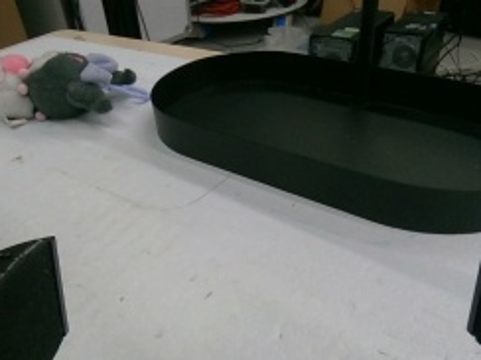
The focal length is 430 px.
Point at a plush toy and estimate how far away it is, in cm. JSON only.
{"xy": [0, 71], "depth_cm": 38.0}
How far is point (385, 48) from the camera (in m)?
1.510
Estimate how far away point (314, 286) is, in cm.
21.5
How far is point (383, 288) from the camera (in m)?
0.210
